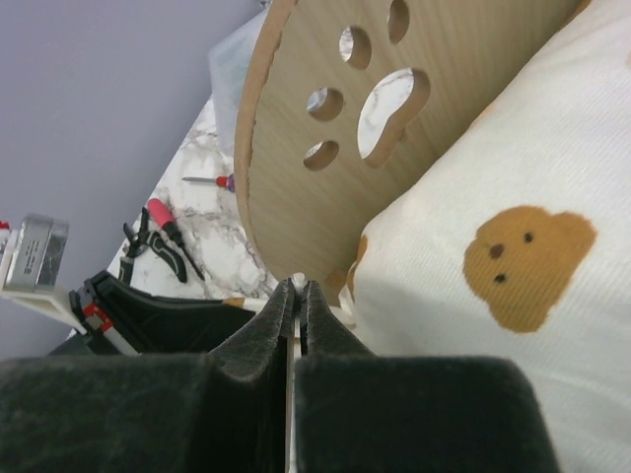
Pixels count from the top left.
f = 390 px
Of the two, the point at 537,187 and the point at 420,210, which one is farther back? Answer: the point at 420,210
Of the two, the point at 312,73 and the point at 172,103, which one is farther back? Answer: the point at 172,103
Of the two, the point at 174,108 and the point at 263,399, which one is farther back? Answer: the point at 174,108
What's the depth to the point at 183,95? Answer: 0.605 meters
